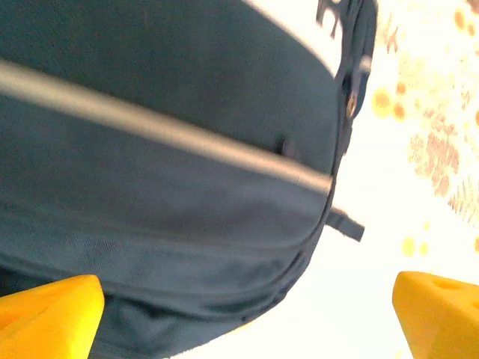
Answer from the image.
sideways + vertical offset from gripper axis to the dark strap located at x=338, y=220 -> Right by 12.0 centimeters, then down by 13.7 centimeters.
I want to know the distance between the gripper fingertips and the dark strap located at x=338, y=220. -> 30.4 centimeters.
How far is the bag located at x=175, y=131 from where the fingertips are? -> 9.8 centimeters.
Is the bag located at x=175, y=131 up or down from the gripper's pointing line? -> Up.
